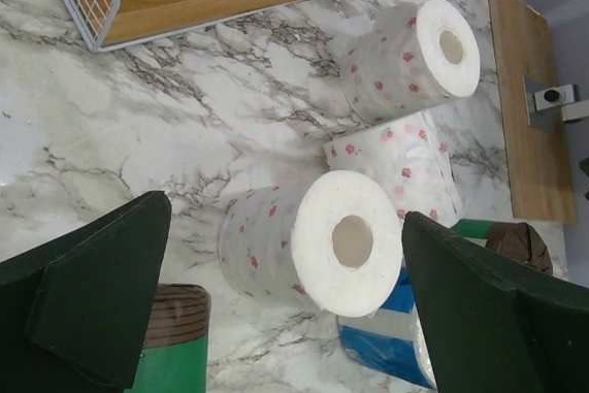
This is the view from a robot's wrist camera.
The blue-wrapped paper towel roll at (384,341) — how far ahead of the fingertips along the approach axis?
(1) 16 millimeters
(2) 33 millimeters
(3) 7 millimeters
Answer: 2
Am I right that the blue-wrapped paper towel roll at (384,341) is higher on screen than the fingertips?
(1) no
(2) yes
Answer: 1
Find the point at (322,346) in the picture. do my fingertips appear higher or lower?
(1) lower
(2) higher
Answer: 2
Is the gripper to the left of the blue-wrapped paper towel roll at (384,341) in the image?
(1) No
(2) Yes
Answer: 2
